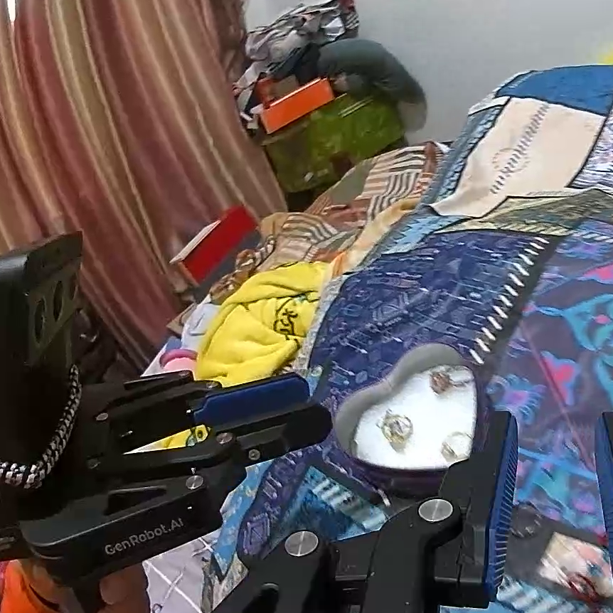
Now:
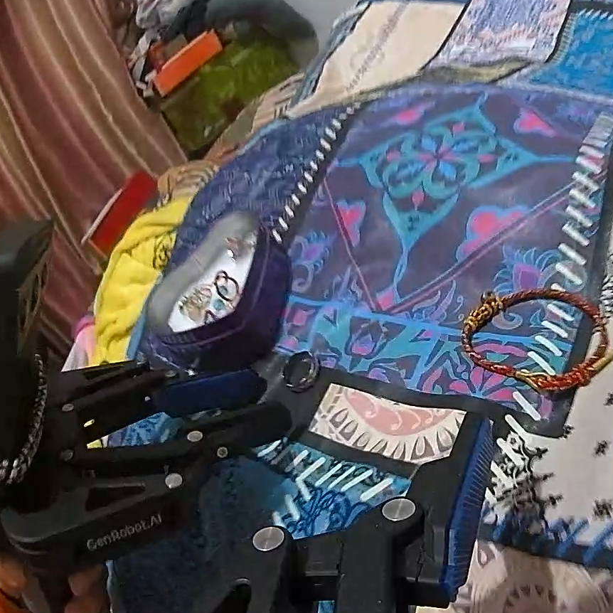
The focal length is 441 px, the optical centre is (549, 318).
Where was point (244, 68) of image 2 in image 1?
[353, 122]
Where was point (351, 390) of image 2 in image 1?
[578, 542]
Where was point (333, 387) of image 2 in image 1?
[558, 537]
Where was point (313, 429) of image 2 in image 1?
[541, 572]
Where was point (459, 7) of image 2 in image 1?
[599, 119]
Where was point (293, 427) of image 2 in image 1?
[521, 570]
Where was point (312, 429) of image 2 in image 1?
[541, 573]
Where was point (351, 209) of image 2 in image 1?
[560, 365]
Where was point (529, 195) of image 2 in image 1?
out of view
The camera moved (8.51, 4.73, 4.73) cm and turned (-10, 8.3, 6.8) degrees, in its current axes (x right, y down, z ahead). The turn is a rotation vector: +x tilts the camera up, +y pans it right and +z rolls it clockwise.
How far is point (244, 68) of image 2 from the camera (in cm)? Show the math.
Match in image 1: (353, 122)
Lens distortion: too large to triangulate
Depth ≈ 112.6 cm
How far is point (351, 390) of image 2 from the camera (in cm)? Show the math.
Match in image 1: (578, 542)
Lens distortion: too large to triangulate
Depth ≈ 18.4 cm
